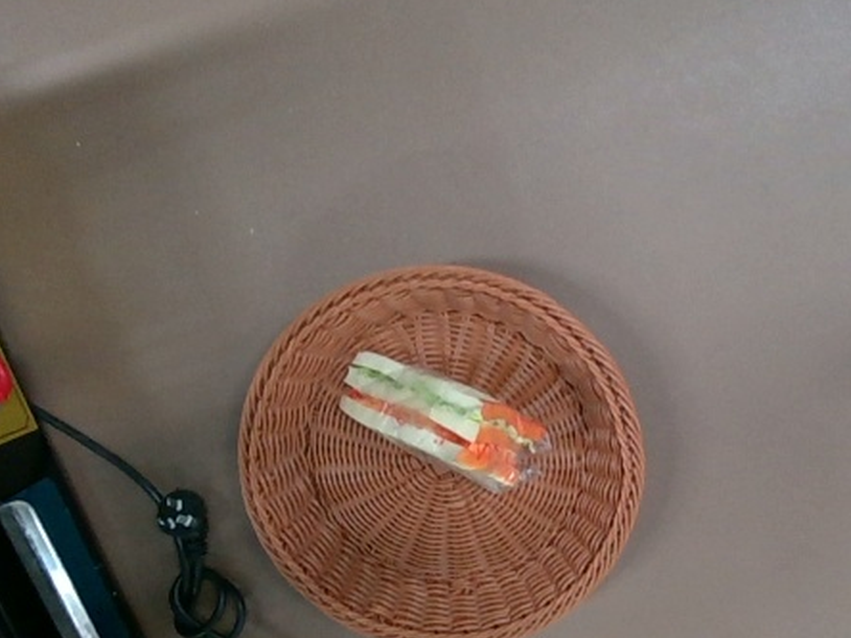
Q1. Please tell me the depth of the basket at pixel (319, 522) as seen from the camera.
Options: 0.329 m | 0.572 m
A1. 0.572 m

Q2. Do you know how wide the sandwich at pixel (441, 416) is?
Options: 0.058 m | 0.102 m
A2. 0.058 m

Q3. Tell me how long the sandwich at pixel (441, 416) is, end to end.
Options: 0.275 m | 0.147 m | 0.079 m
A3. 0.147 m

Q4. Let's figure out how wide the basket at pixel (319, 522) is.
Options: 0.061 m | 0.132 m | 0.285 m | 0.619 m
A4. 0.285 m

